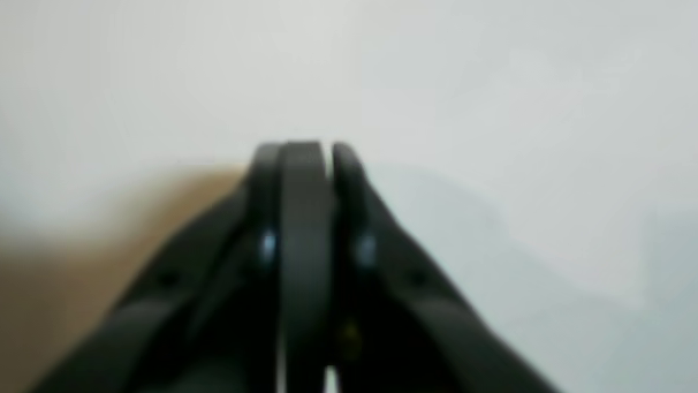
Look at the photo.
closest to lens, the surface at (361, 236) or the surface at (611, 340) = The surface at (361, 236).
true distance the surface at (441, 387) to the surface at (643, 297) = 0.10 m.
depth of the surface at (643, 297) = 0.15 m.
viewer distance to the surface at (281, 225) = 0.10 m.
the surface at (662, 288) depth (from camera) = 0.15 m.
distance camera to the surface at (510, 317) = 0.16 m.
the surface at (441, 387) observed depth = 0.07 m.
